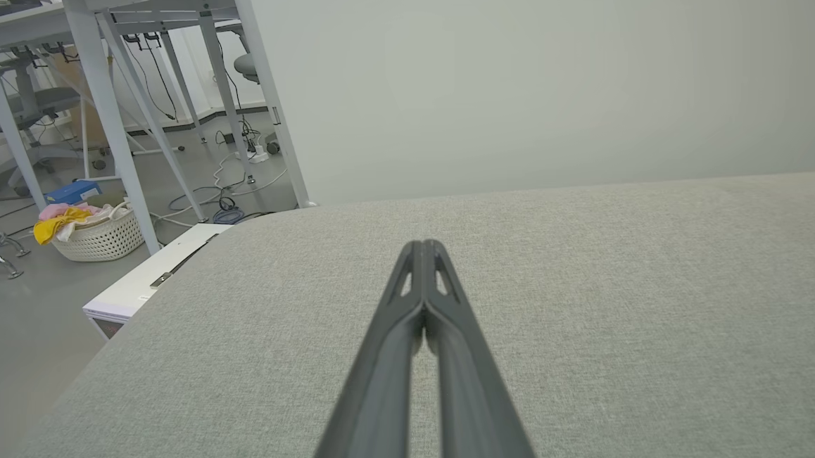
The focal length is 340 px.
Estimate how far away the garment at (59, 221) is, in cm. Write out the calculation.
True size: about 16.7 cm
Edge pixels: (35, 236), (81, 209)
Size in the image = sqrt((81 - 35)^2 + (236 - 209)^2) = 53 px
Depth = focal length * true size / size in the image = 340 * 16.7 / 53 = 107.1 cm
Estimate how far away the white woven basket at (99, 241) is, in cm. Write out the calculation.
True size: about 13.3 cm
Edge pixels: (91, 225), (109, 260)
Size in the image = sqrt((109 - 91)^2 + (260 - 225)^2) = 39 px
Depth = focal length * true size / size in the image = 340 * 13.3 / 39 = 115.9 cm
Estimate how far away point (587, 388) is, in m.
0.22
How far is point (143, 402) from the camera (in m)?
0.26
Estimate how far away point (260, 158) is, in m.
1.88
